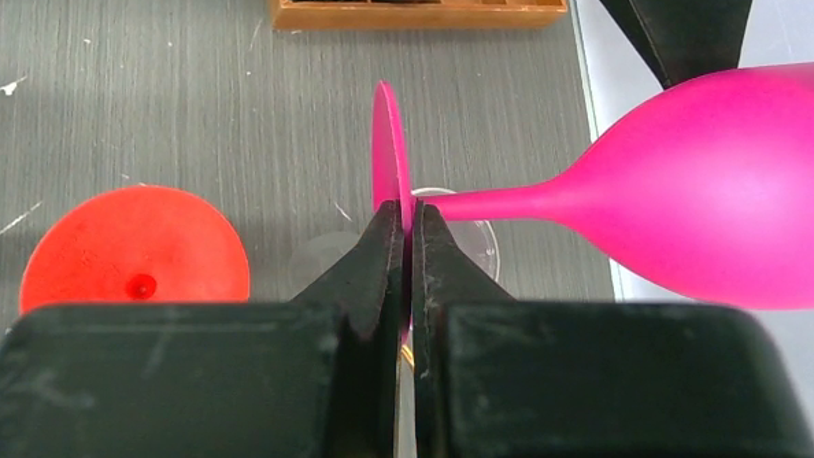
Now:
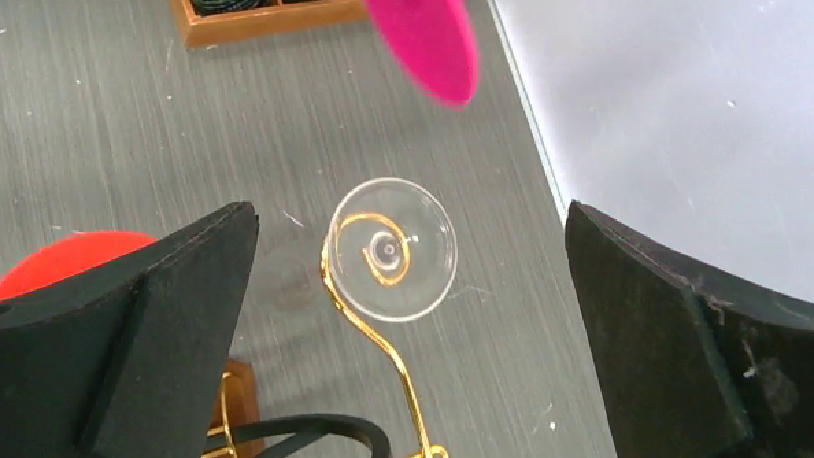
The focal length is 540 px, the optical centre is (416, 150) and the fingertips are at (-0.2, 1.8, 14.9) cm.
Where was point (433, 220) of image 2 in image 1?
[480, 239]
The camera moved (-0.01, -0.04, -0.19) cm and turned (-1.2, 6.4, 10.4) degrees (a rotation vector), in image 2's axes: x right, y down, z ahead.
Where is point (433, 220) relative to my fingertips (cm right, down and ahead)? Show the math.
In image 1: (480, 239)
Lens distortion: small
Corrected for the turn = (480, 239) rotated by (1.2, -6.4, -10.4) degrees = (433, 219)
Parallax in y = 219 - 220 = -1 px, too small to triangulate
Estimated depth ≈ 28.0 cm
Right of the camera = (x - centre x) × depth / focal length = (433 - 416) × 28.0 / 540 = 0.9 cm
Down from the camera = (y - centre y) × depth / focal length = (220 - 150) × 28.0 / 540 = 3.6 cm
Offset = (right, down, depth) - fingertips = (0.9, 3.6, 28.0) - (-0.2, 1.8, 14.9) = (1.1, 1.8, 13.1) cm
Between the fingers? no
